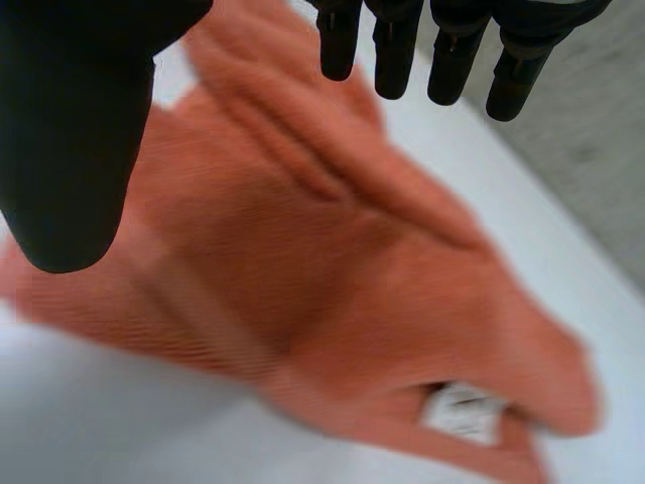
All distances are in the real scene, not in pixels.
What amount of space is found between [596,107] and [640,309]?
0.915ft

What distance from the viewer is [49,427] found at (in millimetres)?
155

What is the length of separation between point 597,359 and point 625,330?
114 millimetres

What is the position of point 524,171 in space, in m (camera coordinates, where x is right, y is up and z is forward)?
(0.311, 0.101, 0.597)

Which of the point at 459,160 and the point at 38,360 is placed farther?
the point at 459,160

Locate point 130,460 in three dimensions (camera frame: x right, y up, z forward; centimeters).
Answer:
(-7.7, -9.0, 16.0)

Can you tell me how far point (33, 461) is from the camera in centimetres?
14.9

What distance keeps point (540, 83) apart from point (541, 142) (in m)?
0.084

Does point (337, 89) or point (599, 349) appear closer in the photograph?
point (337, 89)

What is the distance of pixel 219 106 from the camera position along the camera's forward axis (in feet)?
0.909

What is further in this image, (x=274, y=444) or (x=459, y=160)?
(x=459, y=160)

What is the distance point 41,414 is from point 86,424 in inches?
0.66

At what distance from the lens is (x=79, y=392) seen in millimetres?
164

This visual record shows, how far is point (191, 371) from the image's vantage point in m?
0.187

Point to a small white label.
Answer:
[463,413]

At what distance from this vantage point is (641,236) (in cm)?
53.7

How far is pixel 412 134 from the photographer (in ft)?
1.621

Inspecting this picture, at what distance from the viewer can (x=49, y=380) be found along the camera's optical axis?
0.162m
